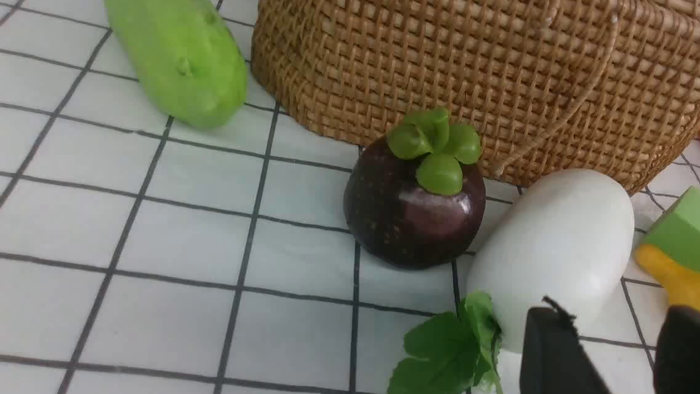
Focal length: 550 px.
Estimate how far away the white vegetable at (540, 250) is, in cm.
21.6
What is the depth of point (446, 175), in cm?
21.9
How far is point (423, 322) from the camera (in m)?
0.234
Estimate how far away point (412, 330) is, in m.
0.220
